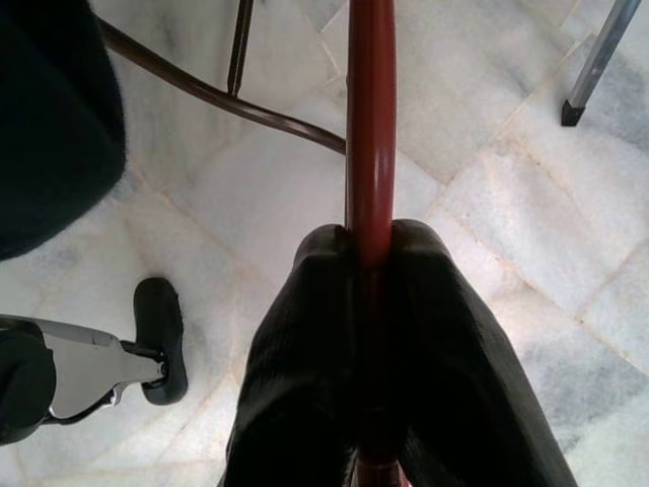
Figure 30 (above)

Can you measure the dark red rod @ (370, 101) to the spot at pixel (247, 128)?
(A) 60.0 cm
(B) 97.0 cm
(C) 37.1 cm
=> (A) 60.0 cm
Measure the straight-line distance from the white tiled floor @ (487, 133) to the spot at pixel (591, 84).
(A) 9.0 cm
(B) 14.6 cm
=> (B) 14.6 cm
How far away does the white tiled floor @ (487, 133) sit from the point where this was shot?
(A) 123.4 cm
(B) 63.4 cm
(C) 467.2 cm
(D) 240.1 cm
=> (B) 63.4 cm
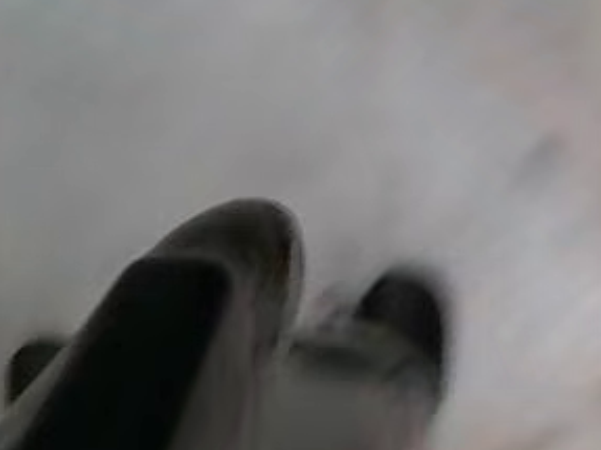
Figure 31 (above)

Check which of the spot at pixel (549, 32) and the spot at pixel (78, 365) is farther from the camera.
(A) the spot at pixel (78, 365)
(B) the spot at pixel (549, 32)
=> (B) the spot at pixel (549, 32)
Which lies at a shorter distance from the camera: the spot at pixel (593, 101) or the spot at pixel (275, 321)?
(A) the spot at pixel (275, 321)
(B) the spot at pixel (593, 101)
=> (A) the spot at pixel (275, 321)
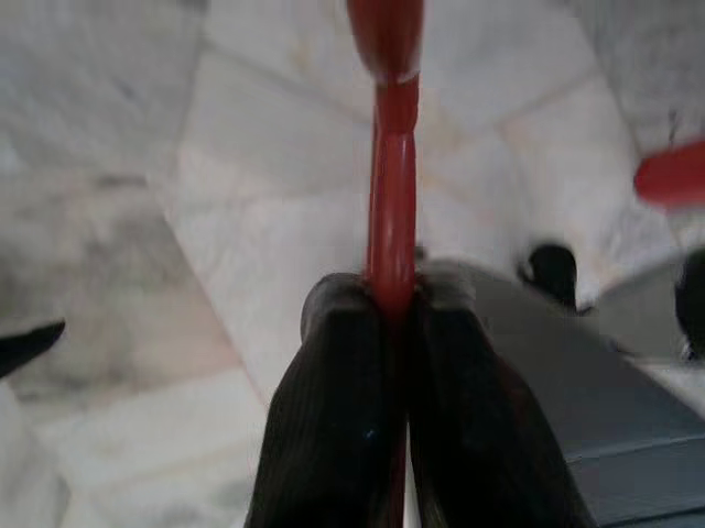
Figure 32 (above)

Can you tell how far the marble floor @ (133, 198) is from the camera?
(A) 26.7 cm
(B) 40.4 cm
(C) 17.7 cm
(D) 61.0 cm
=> (D) 61.0 cm
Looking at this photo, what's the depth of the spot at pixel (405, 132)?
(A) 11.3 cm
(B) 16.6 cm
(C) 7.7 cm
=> (C) 7.7 cm
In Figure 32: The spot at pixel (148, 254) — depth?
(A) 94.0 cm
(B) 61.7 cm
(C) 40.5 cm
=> (B) 61.7 cm
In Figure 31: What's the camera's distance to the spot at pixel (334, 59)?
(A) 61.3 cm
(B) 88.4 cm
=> (A) 61.3 cm
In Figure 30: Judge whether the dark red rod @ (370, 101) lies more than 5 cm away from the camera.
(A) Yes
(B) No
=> (A) Yes
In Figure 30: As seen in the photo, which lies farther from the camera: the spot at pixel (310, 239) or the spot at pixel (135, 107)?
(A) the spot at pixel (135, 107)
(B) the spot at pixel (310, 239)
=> (A) the spot at pixel (135, 107)
